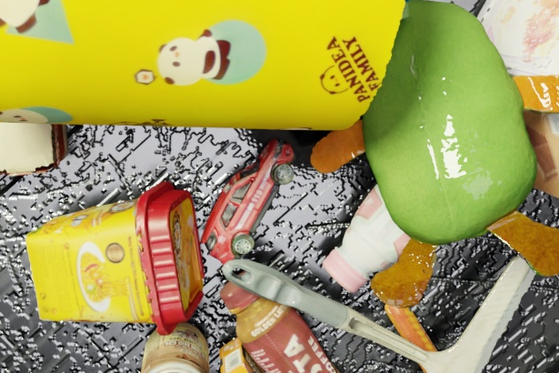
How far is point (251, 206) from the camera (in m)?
0.70
